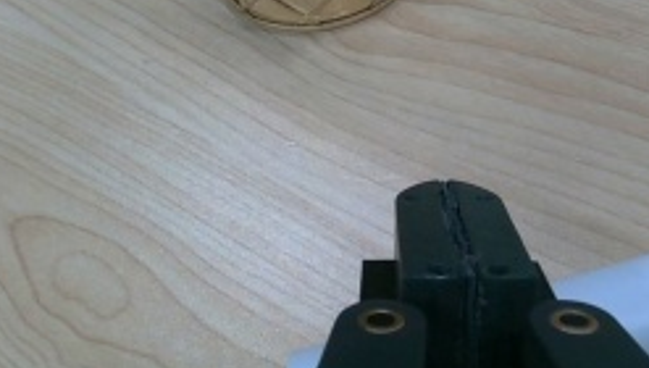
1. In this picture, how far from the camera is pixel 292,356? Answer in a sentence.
From where the picture was taken, pixel 292,356 is about 4.9 inches away.
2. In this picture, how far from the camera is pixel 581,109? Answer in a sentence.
From where the picture was taken, pixel 581,109 is about 5.7 inches away.
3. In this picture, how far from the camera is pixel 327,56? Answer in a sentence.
From where the picture was taken, pixel 327,56 is about 6.7 inches away.
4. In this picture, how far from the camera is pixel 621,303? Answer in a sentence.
From where the picture was taken, pixel 621,303 is about 3.4 inches away.
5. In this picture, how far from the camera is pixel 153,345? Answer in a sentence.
From where the picture was taken, pixel 153,345 is about 5.4 inches away.
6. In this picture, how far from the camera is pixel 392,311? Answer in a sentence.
From where the picture was taken, pixel 392,311 is about 2.9 inches away.
